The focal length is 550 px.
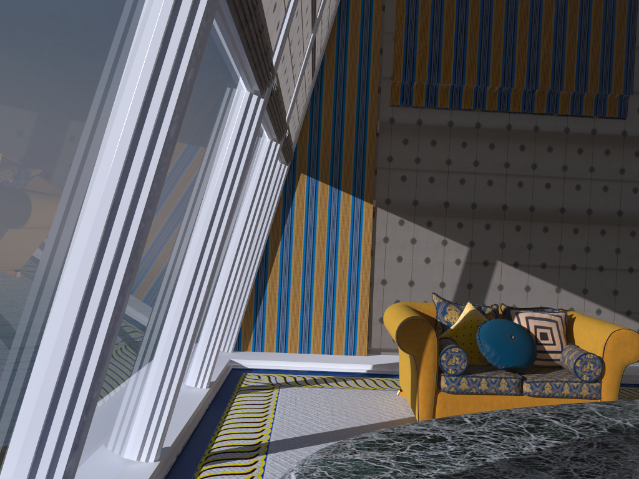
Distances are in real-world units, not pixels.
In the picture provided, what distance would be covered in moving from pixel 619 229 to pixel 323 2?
13.7 ft

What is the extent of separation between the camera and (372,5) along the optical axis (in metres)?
6.10

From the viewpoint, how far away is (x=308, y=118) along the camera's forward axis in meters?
6.10

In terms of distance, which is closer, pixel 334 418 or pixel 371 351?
pixel 334 418

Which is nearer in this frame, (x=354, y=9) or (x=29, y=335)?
(x=354, y=9)

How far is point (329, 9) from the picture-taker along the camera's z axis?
5461 millimetres

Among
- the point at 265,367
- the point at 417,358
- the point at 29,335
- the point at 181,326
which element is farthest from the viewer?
the point at 29,335

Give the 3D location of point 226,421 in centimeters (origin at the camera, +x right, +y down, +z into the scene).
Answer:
(-77, 129, 405)

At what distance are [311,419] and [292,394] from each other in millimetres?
660

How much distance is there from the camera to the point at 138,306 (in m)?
21.3

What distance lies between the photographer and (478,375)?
4.10 metres

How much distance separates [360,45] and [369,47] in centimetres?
11

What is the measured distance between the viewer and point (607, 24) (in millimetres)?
6067

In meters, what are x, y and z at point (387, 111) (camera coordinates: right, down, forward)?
(0.63, -1.49, 6.16)

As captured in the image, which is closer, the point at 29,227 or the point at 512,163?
the point at 512,163

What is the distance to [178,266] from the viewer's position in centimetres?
2154

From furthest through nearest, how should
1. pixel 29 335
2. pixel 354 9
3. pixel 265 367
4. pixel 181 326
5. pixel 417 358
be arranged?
pixel 29 335 → pixel 354 9 → pixel 265 367 → pixel 417 358 → pixel 181 326

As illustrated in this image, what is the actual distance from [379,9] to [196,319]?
445 centimetres

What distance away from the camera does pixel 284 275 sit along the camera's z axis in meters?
6.12

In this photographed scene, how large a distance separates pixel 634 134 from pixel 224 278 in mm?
4865

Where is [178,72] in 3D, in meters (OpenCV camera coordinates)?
(-0.43, -0.49, 1.58)

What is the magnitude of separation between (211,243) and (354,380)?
9.27 ft

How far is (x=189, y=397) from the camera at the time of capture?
4.33 meters
